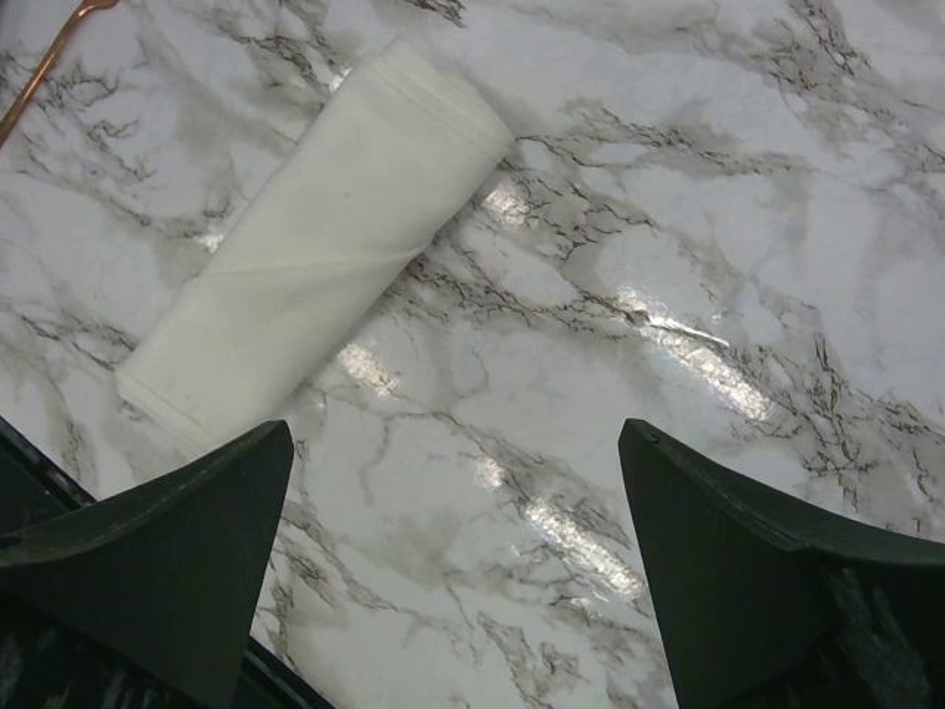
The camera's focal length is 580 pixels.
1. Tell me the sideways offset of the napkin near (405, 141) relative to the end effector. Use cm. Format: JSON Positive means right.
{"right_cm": -2.9}
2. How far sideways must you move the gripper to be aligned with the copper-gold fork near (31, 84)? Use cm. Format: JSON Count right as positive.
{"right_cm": -27.0}
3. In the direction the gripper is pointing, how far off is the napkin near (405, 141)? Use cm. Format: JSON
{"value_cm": 19.9}
